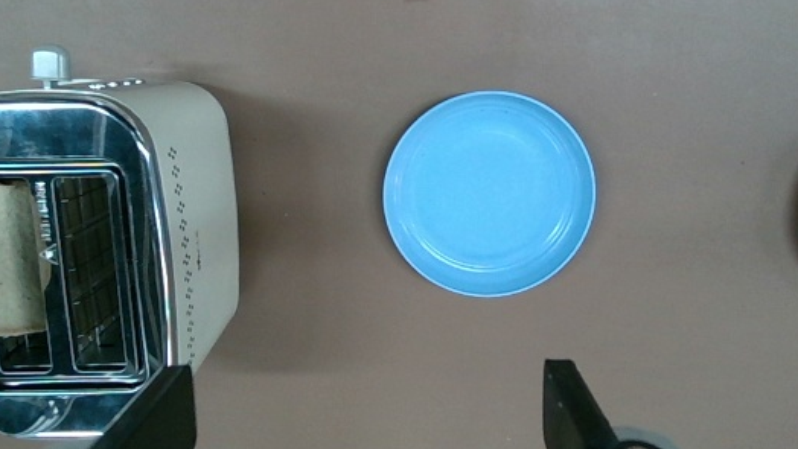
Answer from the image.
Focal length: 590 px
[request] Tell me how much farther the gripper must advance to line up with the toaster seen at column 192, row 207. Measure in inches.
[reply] 11.0 in
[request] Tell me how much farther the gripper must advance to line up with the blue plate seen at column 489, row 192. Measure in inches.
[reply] 15.8 in
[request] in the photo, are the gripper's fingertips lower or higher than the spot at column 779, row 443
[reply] higher
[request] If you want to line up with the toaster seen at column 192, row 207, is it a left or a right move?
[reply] left
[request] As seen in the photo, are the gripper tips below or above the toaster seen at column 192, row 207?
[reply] below
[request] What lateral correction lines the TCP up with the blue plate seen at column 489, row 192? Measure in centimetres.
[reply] right: 8.6 cm
